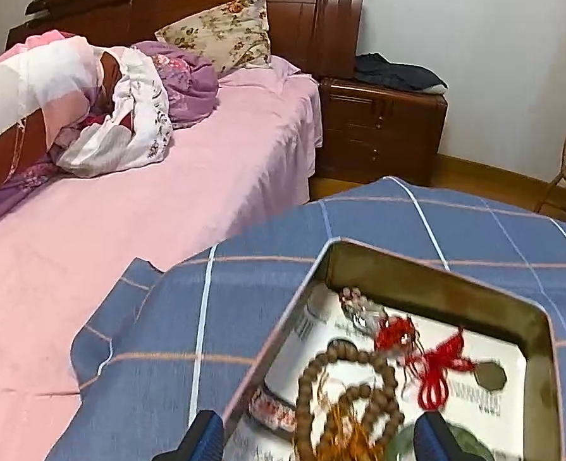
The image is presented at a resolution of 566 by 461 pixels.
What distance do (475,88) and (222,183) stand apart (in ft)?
5.311

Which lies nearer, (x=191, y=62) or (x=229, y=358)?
(x=229, y=358)

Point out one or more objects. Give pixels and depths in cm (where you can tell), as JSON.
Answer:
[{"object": "pink bed", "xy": [29, 287], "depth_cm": 47.4}, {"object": "red knotted cord", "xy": [440, 369]}, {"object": "wooden nightstand", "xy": [377, 135], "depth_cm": 159.7}]

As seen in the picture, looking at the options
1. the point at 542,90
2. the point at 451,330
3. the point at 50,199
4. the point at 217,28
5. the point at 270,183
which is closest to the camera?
the point at 451,330

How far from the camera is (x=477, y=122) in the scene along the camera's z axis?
183.5 centimetres

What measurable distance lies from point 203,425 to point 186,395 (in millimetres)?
97

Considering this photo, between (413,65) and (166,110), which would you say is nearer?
(166,110)

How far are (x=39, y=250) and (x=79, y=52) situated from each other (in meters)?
0.508

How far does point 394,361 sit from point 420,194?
212 millimetres

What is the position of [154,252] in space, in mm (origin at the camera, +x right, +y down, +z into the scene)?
(-186, 26, 544)

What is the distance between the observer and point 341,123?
1604mm

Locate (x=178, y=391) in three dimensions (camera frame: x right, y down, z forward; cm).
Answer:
(-5.7, 8.2, 18.7)

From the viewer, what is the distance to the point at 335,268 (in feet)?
0.822

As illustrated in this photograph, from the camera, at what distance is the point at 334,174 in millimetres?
1728

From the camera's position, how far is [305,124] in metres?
1.292

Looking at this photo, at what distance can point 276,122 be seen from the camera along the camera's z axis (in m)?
1.087

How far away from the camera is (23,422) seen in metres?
0.302

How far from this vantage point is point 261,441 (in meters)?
0.162
